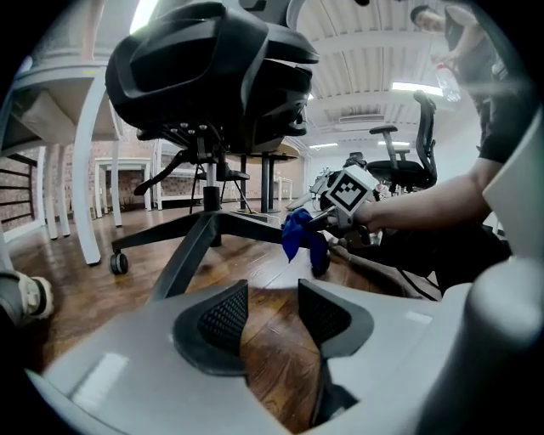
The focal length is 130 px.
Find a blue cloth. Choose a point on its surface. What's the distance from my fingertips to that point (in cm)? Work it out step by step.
Where the fingertips would meet: pixel (280, 274), depth ≈ 11.0 cm
Blue cloth: pixel (299, 231), depth ≈ 30.1 cm
Ahead = object depth - fingertip depth = 30.1 - 11.0 = 19.1 cm
Right of the fingertips ≈ 5.8 cm
Down from the fingertips ≈ -1.7 cm
Total distance = √(ahead² + right² + down²) = √(19.1² + 5.8² + (-1.7)²) = 20.0 cm
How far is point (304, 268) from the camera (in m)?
0.37
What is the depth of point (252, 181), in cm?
368.3
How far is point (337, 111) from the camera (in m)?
3.03
